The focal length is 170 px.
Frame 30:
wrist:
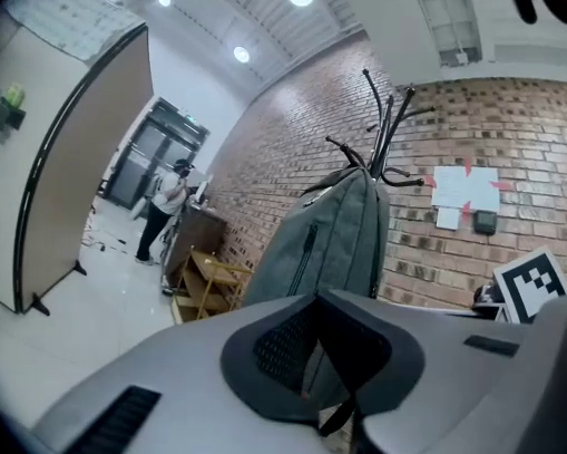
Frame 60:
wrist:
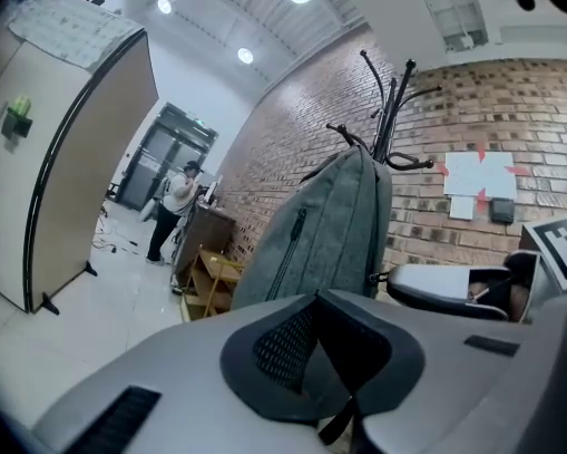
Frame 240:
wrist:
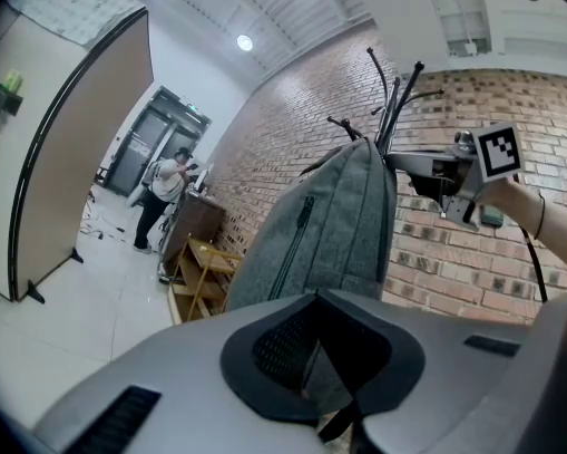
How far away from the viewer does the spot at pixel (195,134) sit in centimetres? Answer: 362.4
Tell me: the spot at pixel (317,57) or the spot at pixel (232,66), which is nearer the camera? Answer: spot at pixel (317,57)
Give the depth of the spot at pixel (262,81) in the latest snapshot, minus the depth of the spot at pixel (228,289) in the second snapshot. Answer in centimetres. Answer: 226.3
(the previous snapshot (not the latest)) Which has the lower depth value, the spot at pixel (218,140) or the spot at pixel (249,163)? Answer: spot at pixel (249,163)
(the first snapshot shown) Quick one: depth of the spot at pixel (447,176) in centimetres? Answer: 50.3
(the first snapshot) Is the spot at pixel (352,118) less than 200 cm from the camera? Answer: Yes
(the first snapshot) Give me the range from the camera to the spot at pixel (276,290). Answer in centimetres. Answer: 25.2
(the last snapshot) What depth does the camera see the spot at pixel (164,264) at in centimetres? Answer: 152.7
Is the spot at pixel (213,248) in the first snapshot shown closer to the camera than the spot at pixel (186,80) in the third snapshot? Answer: Yes
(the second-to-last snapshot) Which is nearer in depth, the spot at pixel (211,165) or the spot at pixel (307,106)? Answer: spot at pixel (307,106)
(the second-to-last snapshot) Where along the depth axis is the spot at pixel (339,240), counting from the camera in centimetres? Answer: 17.1
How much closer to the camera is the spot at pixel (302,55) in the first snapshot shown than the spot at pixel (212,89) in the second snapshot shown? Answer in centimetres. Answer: 87.4
